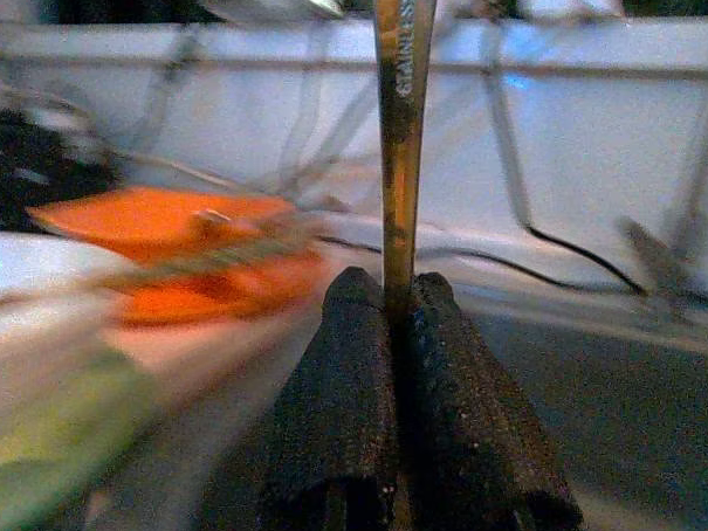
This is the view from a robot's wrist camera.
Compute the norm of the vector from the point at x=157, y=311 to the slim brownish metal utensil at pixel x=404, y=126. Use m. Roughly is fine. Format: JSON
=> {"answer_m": 0.30}
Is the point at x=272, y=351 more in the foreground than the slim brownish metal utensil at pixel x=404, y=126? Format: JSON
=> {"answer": false}
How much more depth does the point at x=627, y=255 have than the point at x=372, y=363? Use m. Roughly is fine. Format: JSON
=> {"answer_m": 0.36}
